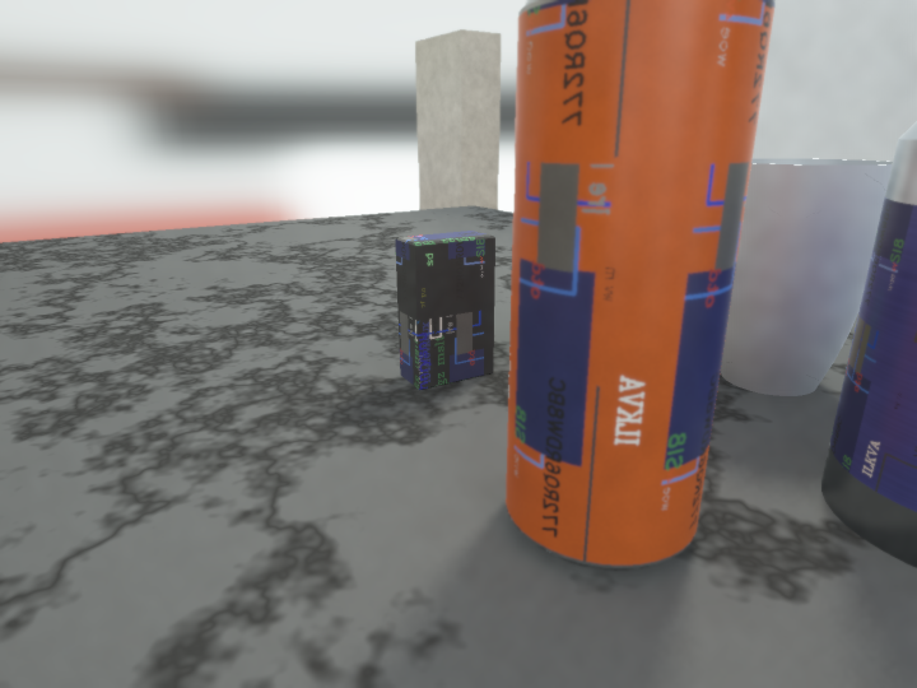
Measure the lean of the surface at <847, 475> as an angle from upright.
1 deg

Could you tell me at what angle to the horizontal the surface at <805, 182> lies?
90 deg

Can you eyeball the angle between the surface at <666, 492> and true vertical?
0 deg

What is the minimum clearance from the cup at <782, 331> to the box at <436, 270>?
0.093 m

